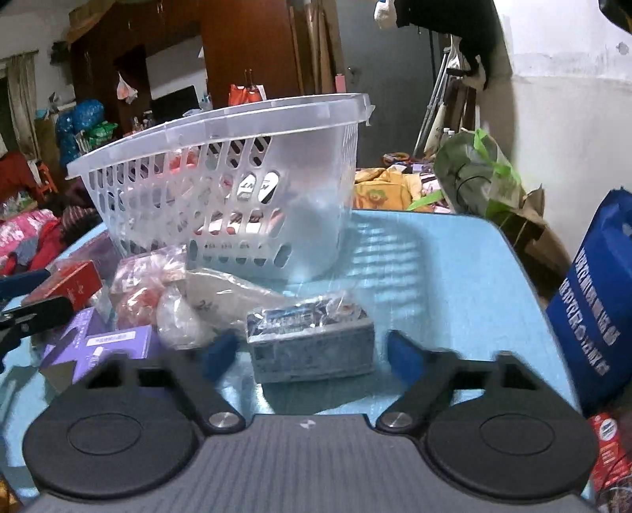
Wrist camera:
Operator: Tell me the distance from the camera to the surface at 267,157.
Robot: Around 0.17 metres.
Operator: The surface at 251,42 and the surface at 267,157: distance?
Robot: I get 2.34 metres.
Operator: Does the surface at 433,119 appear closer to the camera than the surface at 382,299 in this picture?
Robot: No.
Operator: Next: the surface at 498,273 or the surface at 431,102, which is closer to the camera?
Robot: The surface at 498,273 is the nearer one.
